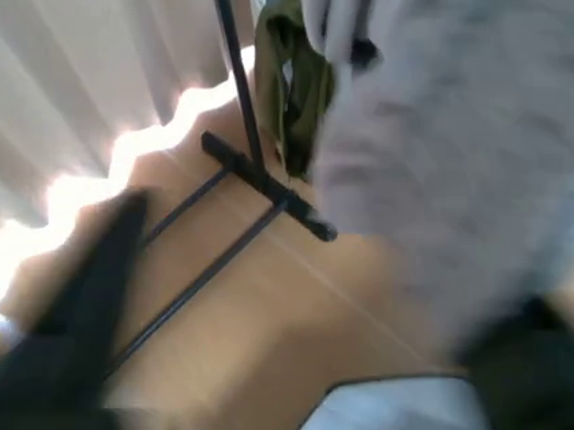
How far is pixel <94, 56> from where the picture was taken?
Pixel <94, 56> sits about 86.9cm away.
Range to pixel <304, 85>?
Approximately 56.4cm.
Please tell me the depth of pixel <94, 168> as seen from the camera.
Roughly 100.8cm.
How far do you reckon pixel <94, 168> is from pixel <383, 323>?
My estimate is 71.3cm.
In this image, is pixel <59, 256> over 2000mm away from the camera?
nope
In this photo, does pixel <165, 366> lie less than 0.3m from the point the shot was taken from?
nope
